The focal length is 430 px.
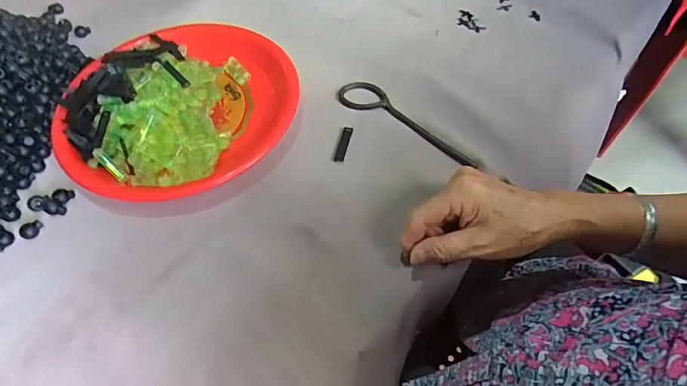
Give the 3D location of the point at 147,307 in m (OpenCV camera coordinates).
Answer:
(-0.166, 0.097, 0.368)

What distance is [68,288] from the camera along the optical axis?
38.2cm

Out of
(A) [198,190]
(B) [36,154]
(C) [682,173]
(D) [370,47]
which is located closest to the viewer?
(A) [198,190]

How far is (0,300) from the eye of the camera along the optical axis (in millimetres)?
378

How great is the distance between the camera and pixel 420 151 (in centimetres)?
45.3

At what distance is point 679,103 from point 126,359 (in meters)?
1.389

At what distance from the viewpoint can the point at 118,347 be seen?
35.0 cm

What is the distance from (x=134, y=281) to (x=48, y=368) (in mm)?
88

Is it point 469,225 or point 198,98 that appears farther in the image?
point 198,98

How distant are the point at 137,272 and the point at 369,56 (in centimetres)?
35.5

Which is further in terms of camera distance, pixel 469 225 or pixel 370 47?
pixel 370 47

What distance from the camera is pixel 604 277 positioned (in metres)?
0.432

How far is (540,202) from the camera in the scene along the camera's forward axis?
13.40 inches

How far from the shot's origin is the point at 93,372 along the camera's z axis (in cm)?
34.1

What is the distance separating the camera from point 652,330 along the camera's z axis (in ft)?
0.882

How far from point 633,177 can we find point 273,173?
1.193 m

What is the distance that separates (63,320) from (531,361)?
374 mm

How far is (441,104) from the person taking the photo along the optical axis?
1.572ft

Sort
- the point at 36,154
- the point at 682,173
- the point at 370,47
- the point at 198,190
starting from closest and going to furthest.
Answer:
the point at 198,190, the point at 36,154, the point at 370,47, the point at 682,173

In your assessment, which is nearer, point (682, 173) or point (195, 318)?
point (195, 318)

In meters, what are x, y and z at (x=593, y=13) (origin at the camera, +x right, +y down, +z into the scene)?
(0.336, -0.243, 0.585)

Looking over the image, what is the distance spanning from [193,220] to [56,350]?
0.149 m

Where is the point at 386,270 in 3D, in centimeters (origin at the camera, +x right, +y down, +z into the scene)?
(3.8, 6.8, 38.2)
